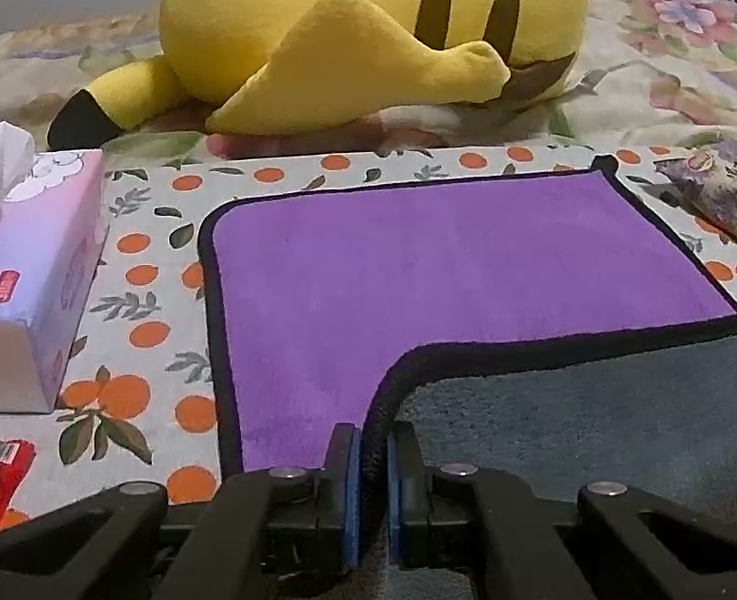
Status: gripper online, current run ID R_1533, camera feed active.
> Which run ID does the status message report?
R_1533
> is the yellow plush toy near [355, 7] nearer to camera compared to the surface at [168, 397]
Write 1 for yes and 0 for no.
0
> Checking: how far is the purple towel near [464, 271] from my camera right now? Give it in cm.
around 38.0 centimetres
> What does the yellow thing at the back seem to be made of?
Soft plush fabric
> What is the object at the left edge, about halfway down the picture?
A pack of tissues
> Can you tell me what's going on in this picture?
A black two-fingered gripper is at the folded edge of a purple and grey cloth with black trim, lying on a fabric printed with oranges, with a tissue pack to the left and a yellow plush toy behind.
